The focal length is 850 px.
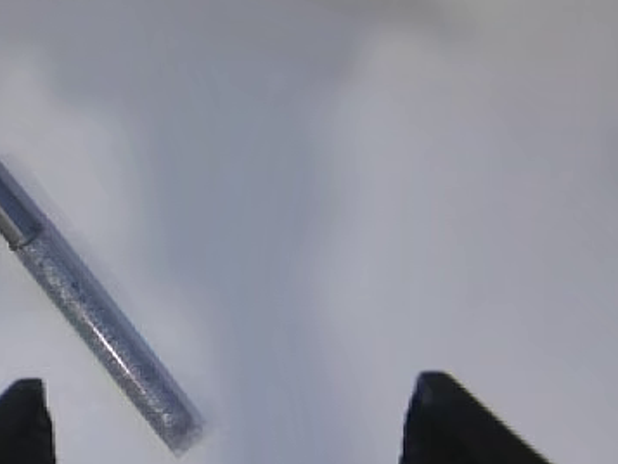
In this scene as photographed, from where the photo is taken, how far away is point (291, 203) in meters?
0.322

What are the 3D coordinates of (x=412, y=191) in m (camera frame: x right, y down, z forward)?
(0.040, -0.016, 0.332)

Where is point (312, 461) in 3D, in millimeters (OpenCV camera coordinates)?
(1, 90, 336)

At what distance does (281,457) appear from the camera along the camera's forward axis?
333 millimetres

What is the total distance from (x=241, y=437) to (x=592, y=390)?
145 mm

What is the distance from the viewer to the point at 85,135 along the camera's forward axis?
0.302 metres

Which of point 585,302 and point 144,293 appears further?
point 585,302

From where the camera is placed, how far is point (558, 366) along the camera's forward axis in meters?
0.355

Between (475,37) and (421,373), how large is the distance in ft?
0.432

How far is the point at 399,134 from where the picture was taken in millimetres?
328

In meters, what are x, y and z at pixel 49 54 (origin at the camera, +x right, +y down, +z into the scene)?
(-0.092, -0.063, 0.296)

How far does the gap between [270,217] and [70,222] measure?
0.245 ft

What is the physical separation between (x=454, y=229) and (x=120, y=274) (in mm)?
130

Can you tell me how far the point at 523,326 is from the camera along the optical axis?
349 millimetres

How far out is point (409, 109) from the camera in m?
0.328

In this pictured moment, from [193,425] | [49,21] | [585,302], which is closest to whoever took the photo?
[49,21]

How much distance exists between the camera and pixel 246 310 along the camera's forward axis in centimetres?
32.3

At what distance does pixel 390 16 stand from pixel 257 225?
9.3 centimetres

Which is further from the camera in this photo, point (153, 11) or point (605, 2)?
point (605, 2)

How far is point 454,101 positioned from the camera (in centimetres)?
33.2

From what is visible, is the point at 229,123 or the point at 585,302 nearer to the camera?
the point at 229,123

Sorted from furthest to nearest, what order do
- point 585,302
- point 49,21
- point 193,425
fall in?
point 585,302 → point 193,425 → point 49,21
